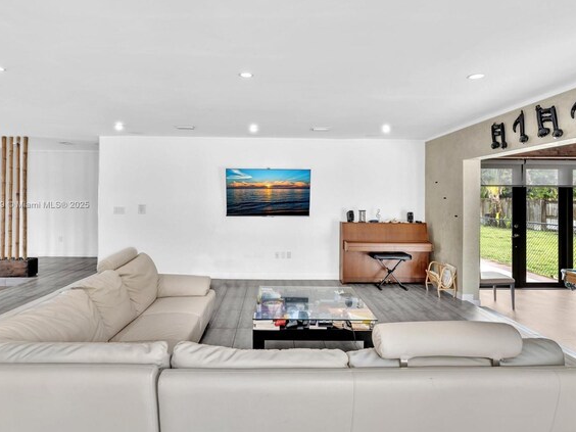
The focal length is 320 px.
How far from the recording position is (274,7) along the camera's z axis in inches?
70.1

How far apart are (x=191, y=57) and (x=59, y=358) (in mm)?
2138

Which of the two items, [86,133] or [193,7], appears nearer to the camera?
[193,7]

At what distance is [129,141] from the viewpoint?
19.3ft

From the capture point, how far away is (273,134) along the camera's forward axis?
5627 millimetres

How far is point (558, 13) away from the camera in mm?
1852

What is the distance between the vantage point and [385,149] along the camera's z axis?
20.0 feet

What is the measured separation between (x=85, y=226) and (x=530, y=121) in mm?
8782

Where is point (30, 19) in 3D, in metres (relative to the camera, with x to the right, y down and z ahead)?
(-1.58, -1.20, 1.92)

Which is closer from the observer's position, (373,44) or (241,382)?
(241,382)

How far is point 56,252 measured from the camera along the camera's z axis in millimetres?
7781

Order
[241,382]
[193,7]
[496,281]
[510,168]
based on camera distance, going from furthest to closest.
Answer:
1. [510,168]
2. [496,281]
3. [193,7]
4. [241,382]

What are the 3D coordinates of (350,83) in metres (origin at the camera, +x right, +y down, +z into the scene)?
(0.60, -1.27, 3.03)

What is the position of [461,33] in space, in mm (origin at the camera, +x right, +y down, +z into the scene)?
(1130, -1195, 2077)

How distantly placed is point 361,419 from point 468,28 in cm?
229

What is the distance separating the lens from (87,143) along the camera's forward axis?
6772mm

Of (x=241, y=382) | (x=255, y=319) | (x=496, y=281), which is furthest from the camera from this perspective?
(x=496, y=281)

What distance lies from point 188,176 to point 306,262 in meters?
2.75

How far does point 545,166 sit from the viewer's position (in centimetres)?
551

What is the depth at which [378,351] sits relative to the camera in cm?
148

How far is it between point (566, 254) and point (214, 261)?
20.3 feet

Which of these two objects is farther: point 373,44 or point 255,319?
point 255,319

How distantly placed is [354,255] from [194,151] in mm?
3521
